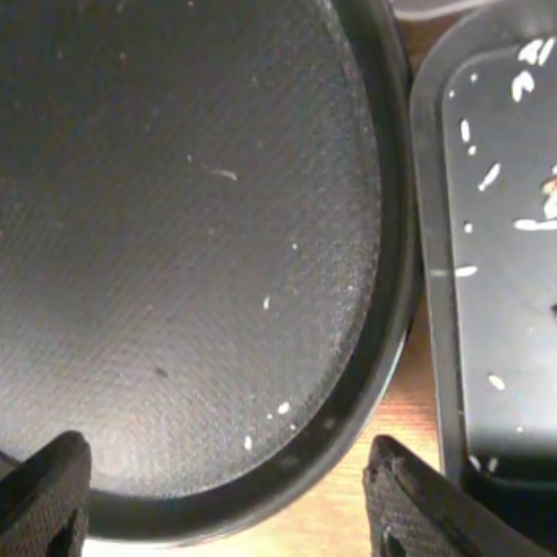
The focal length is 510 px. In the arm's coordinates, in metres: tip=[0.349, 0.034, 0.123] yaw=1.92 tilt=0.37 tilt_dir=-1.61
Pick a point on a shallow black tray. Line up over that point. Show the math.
Shallow black tray: pixel (513, 385)
Spot straight below the gripper: (329, 274)
Error right in the picture ≈ 0.073 m
Error up in the picture ≈ -0.037 m
Picture right, in the arm's axes = (cos(yaw), sin(yaw)) = (cos(1.92), sin(1.92)) = (-0.342, 0.940)
Picture up, in the arm's axes = (-sin(yaw), cos(yaw)) = (-0.940, -0.342)
Move = error right * picture right + error up * picture up = 0.073 * (-0.342, 0.940) + (-0.037) * (-0.940, -0.342) = (0.010, 0.081) m
Target = tip + move = (0.349, 0.034) + (0.010, 0.081) = (0.359, 0.115) m
Length of the move = sqrt(0.010^2 + 0.081^2) = 0.082 m
Already lined up (within 0.02 m)? 0.082 >= 0.02, so no
